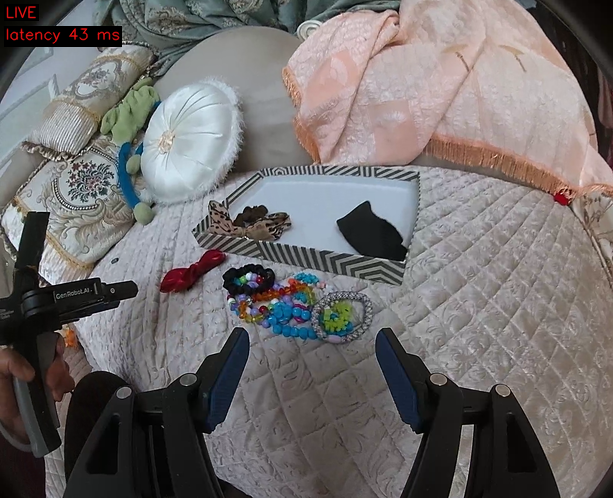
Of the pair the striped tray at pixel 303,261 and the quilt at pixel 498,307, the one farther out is the striped tray.
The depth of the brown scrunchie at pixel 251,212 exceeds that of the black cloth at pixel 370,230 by 11.7 cm.
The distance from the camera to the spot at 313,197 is 40.9 cm.
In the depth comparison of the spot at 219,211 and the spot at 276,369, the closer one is the spot at 276,369.
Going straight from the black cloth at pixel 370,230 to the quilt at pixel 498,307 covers 17.5 cm.
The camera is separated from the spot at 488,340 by 17.0 cm.
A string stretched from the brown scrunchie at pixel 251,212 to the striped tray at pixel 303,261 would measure 16.3 cm.
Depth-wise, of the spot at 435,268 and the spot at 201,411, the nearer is the spot at 201,411.
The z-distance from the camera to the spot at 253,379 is 19.9 cm.
